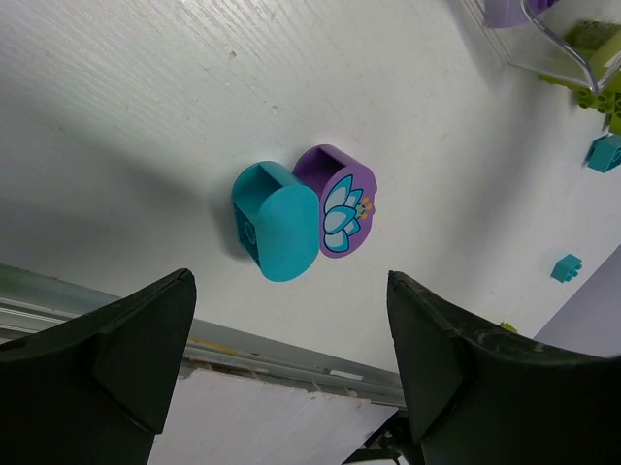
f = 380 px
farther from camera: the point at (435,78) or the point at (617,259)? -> the point at (617,259)
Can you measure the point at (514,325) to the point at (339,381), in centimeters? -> 38.7 cm
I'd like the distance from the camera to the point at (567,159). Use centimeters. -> 40.2 cm
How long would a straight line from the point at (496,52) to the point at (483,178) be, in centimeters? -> 11.2 cm
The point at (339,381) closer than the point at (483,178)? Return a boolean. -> false
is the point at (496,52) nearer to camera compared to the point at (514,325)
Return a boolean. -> true
